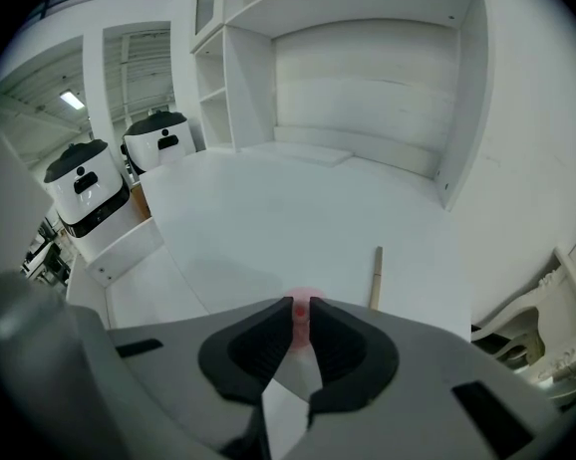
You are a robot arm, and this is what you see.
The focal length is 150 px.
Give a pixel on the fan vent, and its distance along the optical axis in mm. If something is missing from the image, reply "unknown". unknown
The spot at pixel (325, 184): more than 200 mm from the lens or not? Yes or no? yes
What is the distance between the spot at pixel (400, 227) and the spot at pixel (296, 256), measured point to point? It comes to 160 mm.
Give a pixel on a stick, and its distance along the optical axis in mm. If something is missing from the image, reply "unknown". (375, 278), 133 mm
